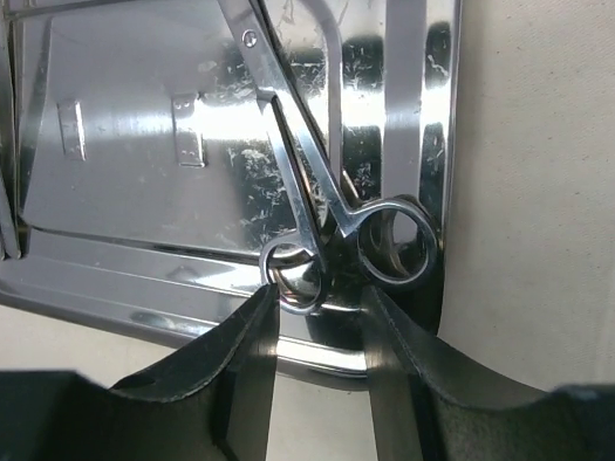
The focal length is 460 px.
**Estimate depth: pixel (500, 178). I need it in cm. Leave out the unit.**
12.3

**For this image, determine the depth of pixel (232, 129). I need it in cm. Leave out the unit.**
15.7

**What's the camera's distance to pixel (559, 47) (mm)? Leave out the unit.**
111

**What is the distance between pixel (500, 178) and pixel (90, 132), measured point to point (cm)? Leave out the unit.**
15.4

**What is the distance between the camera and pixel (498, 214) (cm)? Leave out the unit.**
12.5

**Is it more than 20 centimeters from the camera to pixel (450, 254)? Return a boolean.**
False

